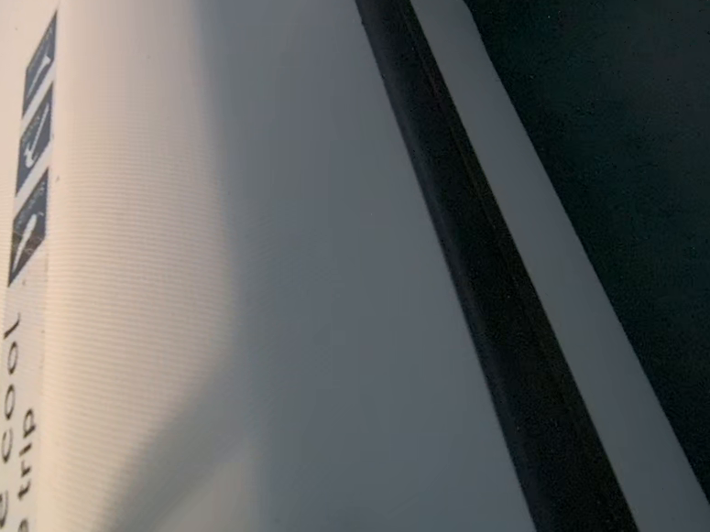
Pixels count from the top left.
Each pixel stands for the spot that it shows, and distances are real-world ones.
Q1. Compute the norm of the vector from the spot at (76,372) to the spot at (159,529). Use a full sentence.
A1. distance from the spot at (76,372) to the spot at (159,529) is roughly 3.2 cm

Q2. Which is more close to camera, the spot at (76,372) or the spot at (614,81)? Use a full sentence.
A2. Between the spot at (76,372) and the spot at (614,81), the one that comes first in depth is the spot at (76,372).

Q3. Find the distance between the spot at (8,180) and the camera. Use a full sentence.
A3. In camera coordinates, the spot at (8,180) has a depth of 15.9 cm.

